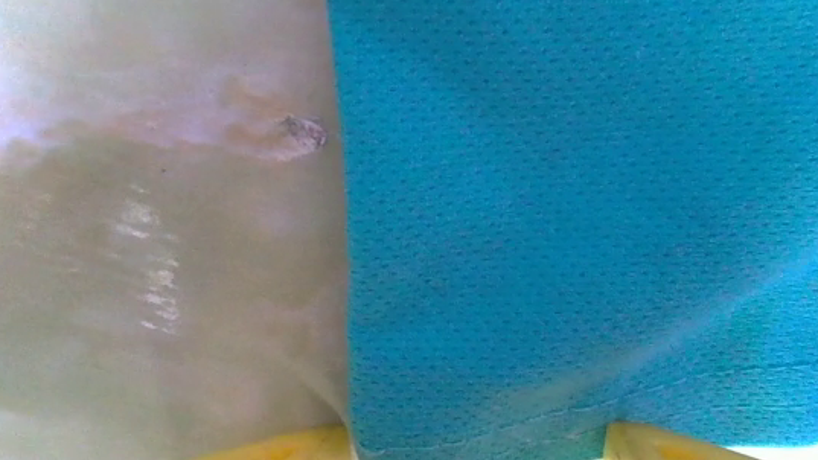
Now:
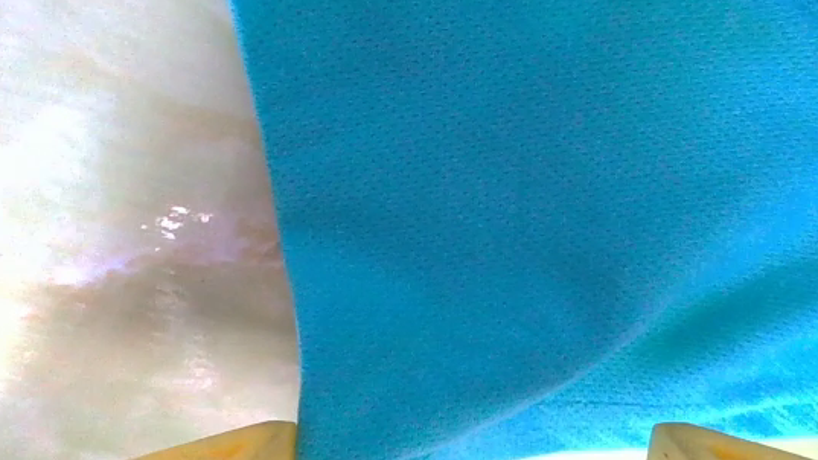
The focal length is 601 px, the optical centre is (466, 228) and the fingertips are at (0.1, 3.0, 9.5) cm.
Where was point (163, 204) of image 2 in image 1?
[105, 40]
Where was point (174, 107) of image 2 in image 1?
out of view
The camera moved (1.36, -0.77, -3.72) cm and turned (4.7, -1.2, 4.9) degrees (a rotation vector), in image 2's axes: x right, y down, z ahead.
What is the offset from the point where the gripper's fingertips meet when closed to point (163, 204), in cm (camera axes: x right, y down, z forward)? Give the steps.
Same point in image 1: (105, 40)
Lens distortion: small
Corrected for the turn = (105, 40) rotated by (-4.7, 1.2, -4.9) degrees = (117, 124)
Shift in y = 124 − 204 = -80 px
Pixels from centre = 124 − 228 = -104 px
Depth = (focal length × move down − pixels from centre × move ahead) ÷ shift = (601 × (-0.77) − (-104) × (-3.72)) ÷ (-80) = (-462.77 − 386.88) ÷ (-80) = -849.65 ÷ (-80) = 10.6 cm
Right of the camera = (x − centre x) × depth ÷ focal length = (163 − 466) × 10.6 ÷ 601 = -5.3 cm
Down from the camera = (y − centre y) × depth ÷ focal length = (204 − 228) × 10.6 ÷ 601 = -0.4 cm
From the fingertips = (right, down, depth) − fingertips = (-5.3, -0.4, 10.6) − (0.1, 3.0, 9.5) = (-5.4, -3.4, 1.1) cm
Between the fingers? no
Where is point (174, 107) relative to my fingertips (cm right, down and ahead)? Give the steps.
Same point in image 1: out of view, so can't triangulate
Estimated depth ≈ 9.8 cm
Right of the camera = (x − centre x) × depth ÷ focal length = (174 − 466) × 9.8 ÷ 601 = -4.8 cm
Down from the camera = (y − centre y) × depth ÷ focal length = (107 − 228) × 9.8 ÷ 601 = -2.0 cm
From the fingertips = (right, down, depth) − fingertips = (-4.8, -2.0, 9.8) − (0.1, 3.0, 9.5) = (-4.9, -5.0, 0.3) cm
Between the fingers? no
